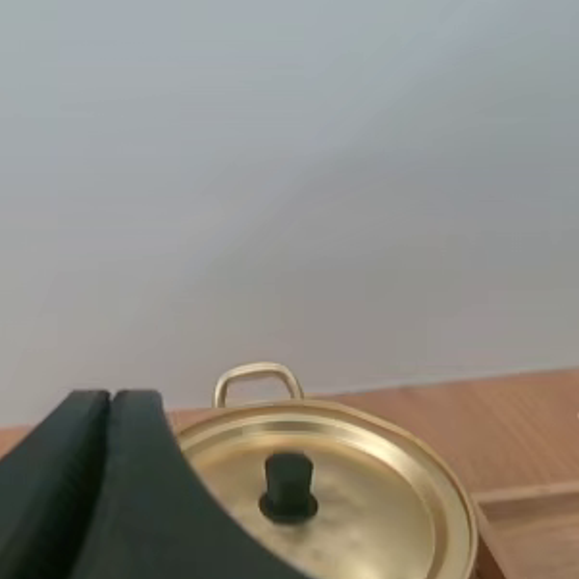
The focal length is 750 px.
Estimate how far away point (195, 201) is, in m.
0.508
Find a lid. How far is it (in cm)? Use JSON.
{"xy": [337, 489], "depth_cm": 36.6}
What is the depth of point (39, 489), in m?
0.084
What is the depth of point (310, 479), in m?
0.351
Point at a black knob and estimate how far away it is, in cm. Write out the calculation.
Location: (289, 503)
Endpoints: (288, 453), (288, 524)
Apparent size = 524 - 453 = 71 px
Physical size ≈ 3.2 cm
Distance = focal length * physical size / apparent size = 750 * 3.2 / 71 = 33.8 cm
